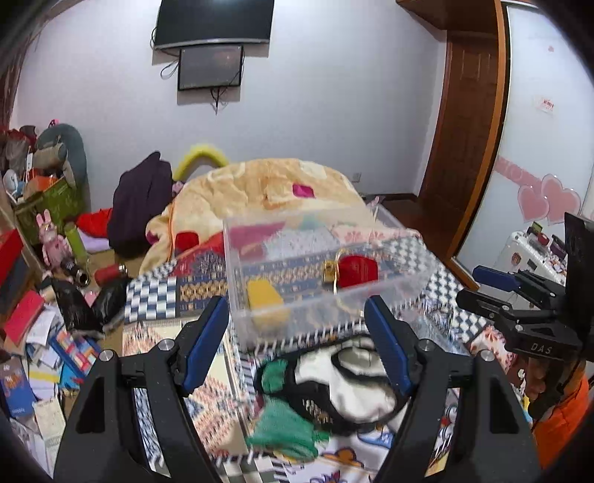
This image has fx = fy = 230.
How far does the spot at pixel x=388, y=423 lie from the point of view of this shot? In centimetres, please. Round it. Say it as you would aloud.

sixteen centimetres

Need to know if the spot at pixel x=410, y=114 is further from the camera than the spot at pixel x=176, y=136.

yep

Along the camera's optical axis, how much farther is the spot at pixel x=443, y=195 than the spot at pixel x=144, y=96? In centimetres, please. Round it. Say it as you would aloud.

ninety-six centimetres

